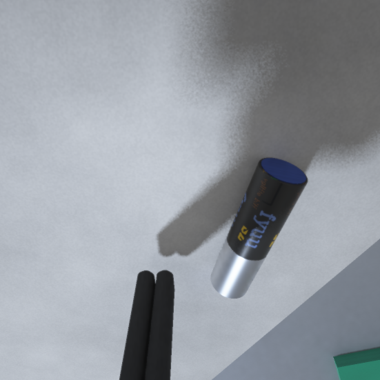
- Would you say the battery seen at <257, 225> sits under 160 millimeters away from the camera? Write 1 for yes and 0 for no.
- 1
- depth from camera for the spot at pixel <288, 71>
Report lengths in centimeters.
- It's 7.5 centimeters away.
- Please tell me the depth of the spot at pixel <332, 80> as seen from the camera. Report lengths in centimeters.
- 7.6 centimeters from the camera.
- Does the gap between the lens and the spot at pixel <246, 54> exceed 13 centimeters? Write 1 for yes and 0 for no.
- 0
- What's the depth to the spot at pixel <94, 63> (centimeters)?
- The camera is 7.3 centimeters from the spot at pixel <94, 63>.
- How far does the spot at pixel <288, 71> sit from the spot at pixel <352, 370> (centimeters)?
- ~16.2 centimeters
